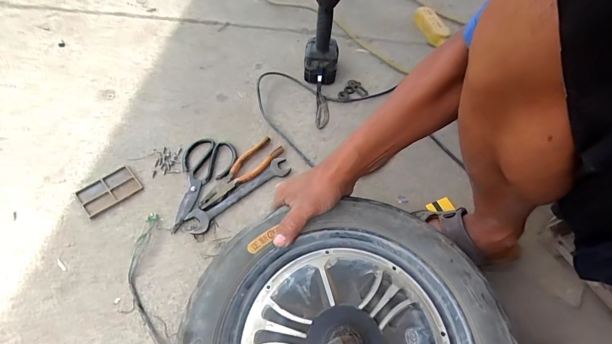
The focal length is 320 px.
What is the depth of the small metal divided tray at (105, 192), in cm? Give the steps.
Opposite edges: (82, 207), (136, 176)
Physical size across the view ≈ 11.7 cm
Size in pixels = √((136 − 82)² + (207 − 176)²) = 62 px
Distance from the camera = focal length × physical size / size in pixels = 320 × 11.7 / 62 = 60.4 cm
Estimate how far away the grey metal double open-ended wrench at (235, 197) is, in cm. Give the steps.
Opposite edges: (189, 232), (286, 164)
Physical size across the view ≈ 22.6 cm
Size in pixels = √((286 − 189)² + (232 − 164)²) = 118 px
Distance from the camera = focal length × physical size / size in pixels = 320 × 22.6 / 118 = 61.3 cm
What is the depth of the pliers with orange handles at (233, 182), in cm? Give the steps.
Opposite edges: (201, 209), (280, 145)
Physical size across the view ≈ 20.0 cm
Size in pixels = √((280 − 201)² + (209 − 145)²) = 102 px
Distance from the camera = focal length × physical size / size in pixels = 320 × 20.0 / 102 = 62.7 cm
